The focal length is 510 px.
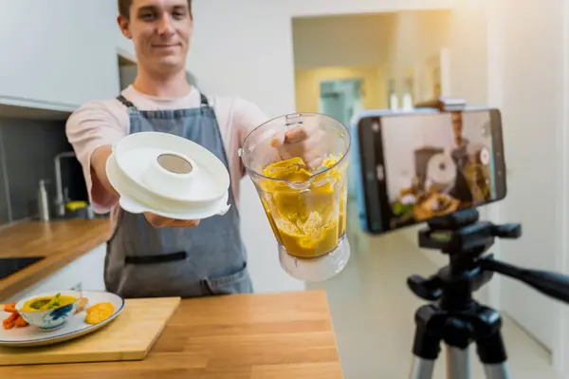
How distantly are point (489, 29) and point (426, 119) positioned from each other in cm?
189

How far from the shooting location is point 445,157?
0.68 metres

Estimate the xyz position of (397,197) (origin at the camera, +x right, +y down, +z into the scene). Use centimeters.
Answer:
(14, 1, 61)

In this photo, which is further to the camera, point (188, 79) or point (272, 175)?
point (188, 79)

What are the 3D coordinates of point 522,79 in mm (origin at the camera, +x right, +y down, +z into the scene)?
(965, -447, 2057)

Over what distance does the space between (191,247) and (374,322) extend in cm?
161

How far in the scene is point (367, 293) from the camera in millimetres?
2660

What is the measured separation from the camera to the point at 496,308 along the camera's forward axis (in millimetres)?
2357

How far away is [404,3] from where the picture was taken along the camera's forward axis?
236 centimetres

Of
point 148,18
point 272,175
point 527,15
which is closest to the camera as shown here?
point 272,175

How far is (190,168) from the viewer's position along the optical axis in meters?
0.46

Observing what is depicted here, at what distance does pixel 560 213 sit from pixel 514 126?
509 millimetres

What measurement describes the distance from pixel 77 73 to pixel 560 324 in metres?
1.80

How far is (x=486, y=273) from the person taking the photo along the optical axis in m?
0.78

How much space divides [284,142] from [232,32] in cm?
194

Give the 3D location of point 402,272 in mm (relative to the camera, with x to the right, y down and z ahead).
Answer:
(713, 498, 3057)

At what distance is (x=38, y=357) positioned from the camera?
0.63 m

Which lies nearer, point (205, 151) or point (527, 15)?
point (205, 151)

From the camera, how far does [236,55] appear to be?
91.9 inches

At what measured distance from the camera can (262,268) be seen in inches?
93.6

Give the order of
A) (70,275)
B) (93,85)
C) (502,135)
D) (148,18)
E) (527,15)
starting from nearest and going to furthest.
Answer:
(148,18)
(502,135)
(70,275)
(93,85)
(527,15)

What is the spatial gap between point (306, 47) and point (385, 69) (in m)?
0.70

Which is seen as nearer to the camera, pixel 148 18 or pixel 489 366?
pixel 148 18
